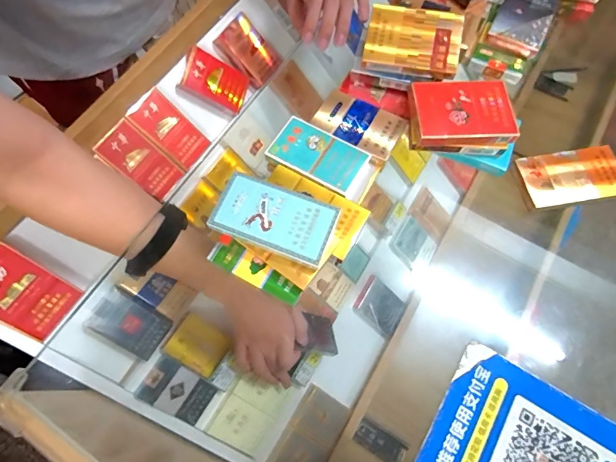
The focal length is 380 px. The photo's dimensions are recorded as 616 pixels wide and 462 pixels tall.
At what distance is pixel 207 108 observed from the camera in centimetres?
53.0

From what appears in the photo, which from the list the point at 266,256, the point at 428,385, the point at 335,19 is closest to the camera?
the point at 266,256

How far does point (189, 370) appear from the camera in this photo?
1.599 ft

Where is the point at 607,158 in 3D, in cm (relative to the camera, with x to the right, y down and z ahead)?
(29.9, -7.3, 39.0)

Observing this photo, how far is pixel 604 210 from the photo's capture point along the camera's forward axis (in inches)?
50.28

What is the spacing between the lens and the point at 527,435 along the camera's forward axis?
1.006 ft

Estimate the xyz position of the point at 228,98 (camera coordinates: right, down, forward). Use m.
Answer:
(-0.110, -0.184, 0.520)

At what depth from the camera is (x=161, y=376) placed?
0.464m

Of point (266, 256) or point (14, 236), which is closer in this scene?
point (266, 256)

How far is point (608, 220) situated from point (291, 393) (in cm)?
126.2

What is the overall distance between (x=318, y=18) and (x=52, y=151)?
0.323 meters

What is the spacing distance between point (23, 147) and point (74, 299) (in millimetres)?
196

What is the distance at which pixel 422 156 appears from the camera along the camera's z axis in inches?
28.48

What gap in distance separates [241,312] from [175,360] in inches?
4.64

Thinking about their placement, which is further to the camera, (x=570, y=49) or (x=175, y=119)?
(x=570, y=49)

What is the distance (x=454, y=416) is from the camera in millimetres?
311

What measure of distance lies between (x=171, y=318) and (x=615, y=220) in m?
1.407

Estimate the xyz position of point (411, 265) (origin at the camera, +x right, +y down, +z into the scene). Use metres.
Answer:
(0.185, 0.062, 0.689)

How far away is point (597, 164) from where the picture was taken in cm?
38.9

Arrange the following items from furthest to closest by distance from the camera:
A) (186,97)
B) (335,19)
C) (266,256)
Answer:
(186,97), (335,19), (266,256)

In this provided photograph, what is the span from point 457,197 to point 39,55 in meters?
0.710

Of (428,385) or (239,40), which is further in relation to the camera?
(428,385)

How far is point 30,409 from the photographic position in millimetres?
307
